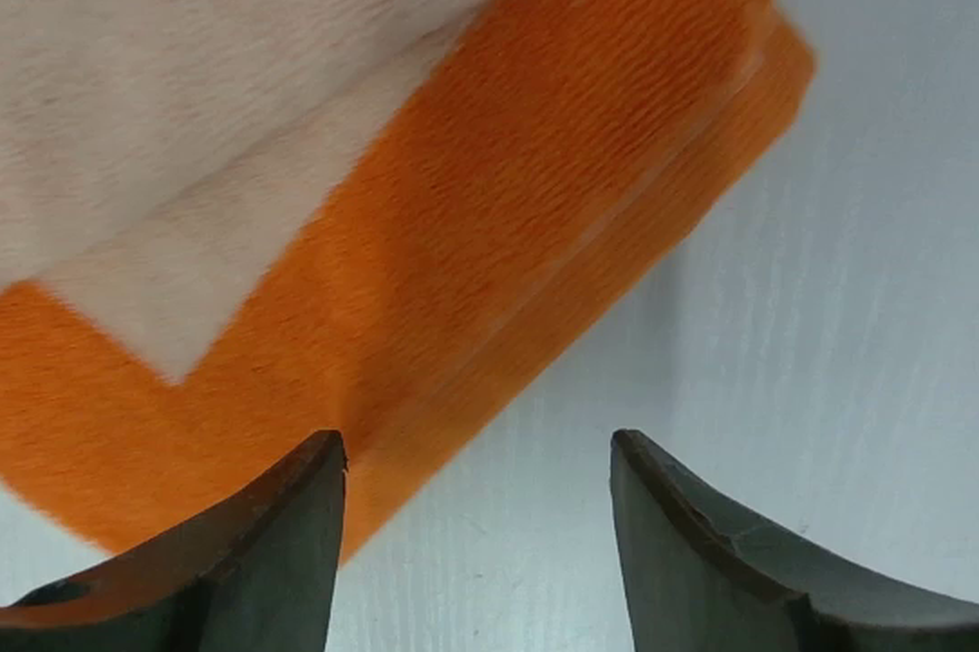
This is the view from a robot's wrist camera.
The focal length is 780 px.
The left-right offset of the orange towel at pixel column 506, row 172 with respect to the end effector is 0.6 cm right.
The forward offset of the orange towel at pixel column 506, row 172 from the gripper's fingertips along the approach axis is 3.9 cm.
